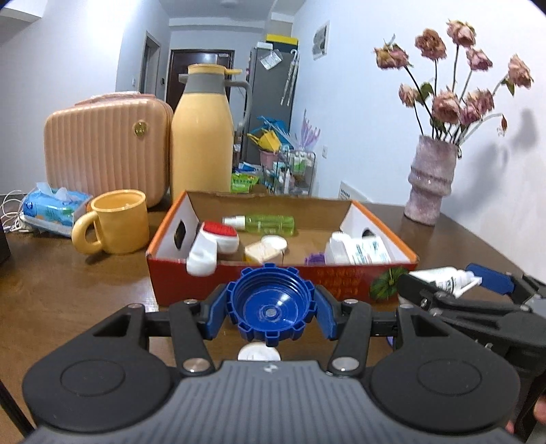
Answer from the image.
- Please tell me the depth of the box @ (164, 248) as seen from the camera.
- Around 0.283 m
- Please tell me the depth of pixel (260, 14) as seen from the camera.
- Around 3.065 m
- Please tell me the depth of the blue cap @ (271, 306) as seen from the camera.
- Around 0.147 m
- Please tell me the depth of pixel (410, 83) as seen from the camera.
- Around 0.919 m
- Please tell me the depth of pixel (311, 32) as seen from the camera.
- Around 2.110 m
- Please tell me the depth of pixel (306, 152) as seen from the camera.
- Around 2.078 m
